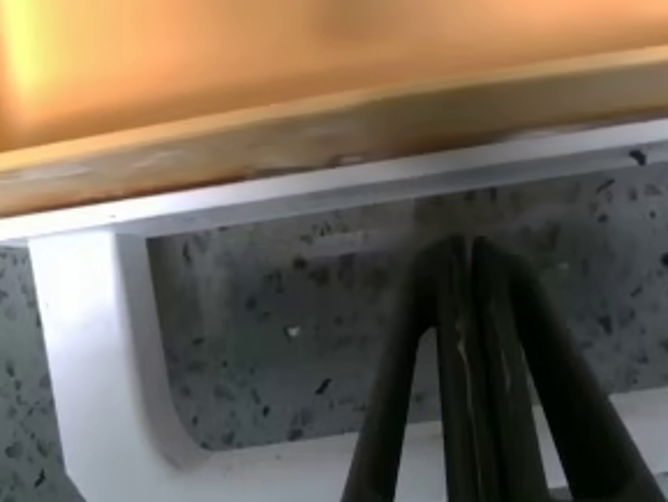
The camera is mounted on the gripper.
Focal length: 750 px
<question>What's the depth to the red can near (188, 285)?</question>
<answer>not in view</answer>
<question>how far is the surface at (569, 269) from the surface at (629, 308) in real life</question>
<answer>1.5 cm</answer>
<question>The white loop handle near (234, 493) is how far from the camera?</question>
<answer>12.6 cm</answer>
